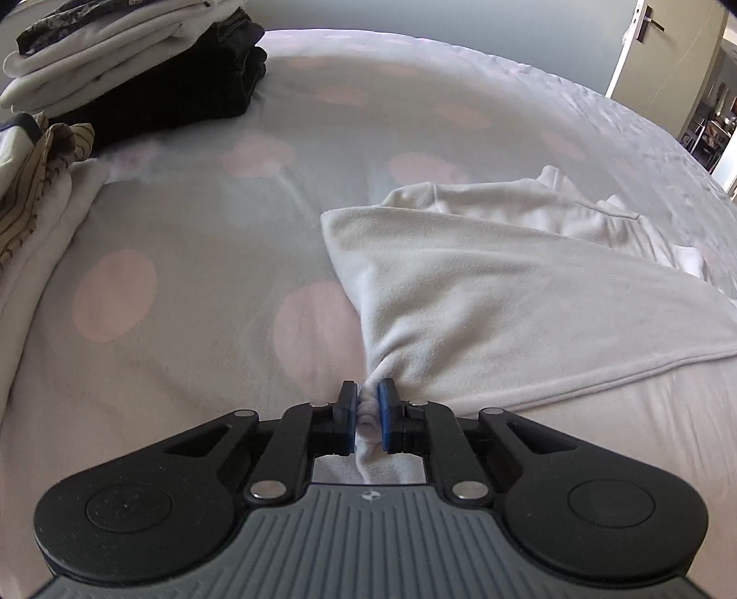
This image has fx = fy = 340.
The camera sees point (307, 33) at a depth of 67.9 centimeters.
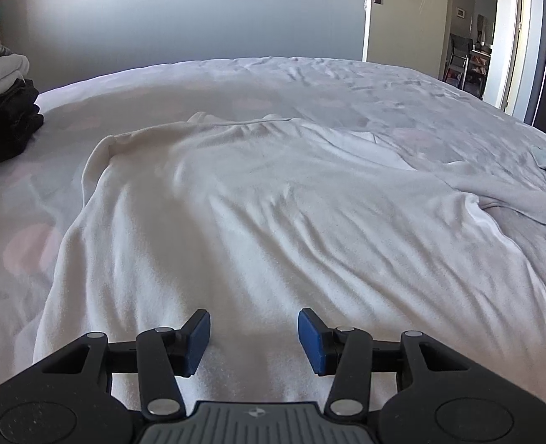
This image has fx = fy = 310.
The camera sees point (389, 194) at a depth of 31.4 centimeters.
